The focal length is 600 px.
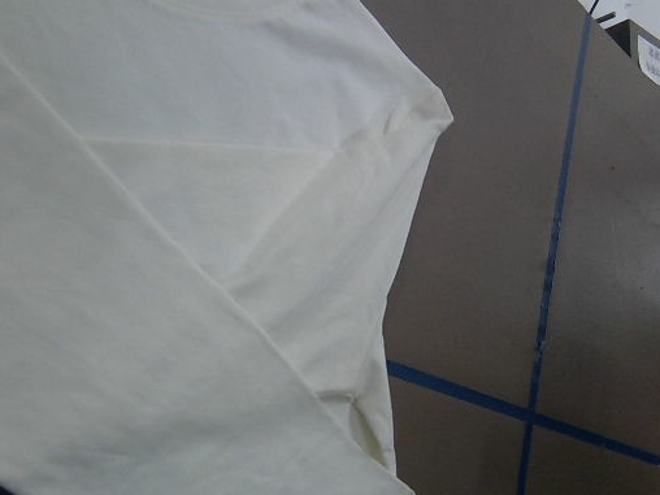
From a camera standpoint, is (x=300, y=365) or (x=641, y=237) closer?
(x=300, y=365)

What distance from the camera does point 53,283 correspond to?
0.919 ft

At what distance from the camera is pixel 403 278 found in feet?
1.358

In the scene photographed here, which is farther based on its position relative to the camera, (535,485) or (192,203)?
(535,485)

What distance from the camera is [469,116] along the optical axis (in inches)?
18.69

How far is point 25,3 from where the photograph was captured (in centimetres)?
29.1

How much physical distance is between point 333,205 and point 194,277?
0.346 feet

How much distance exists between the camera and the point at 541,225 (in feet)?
1.685

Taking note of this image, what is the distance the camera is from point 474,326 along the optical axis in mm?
450

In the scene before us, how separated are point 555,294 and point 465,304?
0.379ft

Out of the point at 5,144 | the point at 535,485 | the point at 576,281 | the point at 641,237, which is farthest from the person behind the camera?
the point at 641,237

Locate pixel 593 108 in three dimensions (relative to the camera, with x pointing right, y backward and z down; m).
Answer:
(0.257, -0.586, -0.136)

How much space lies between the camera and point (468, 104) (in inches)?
18.70

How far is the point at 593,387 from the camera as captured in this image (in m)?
0.532

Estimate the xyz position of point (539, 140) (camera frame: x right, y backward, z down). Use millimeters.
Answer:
(184, -527, -94)

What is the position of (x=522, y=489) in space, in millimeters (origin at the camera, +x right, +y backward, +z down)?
(151, -460, 189)

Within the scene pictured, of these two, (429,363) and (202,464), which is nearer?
(202,464)

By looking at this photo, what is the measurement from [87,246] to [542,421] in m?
0.375

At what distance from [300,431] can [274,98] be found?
0.197 meters

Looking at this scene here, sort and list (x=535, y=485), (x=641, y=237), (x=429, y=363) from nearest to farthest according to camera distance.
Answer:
(x=429, y=363) < (x=535, y=485) < (x=641, y=237)

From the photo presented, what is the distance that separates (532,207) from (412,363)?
191mm

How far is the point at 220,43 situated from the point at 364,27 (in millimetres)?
115

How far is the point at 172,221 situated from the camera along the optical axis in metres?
0.317
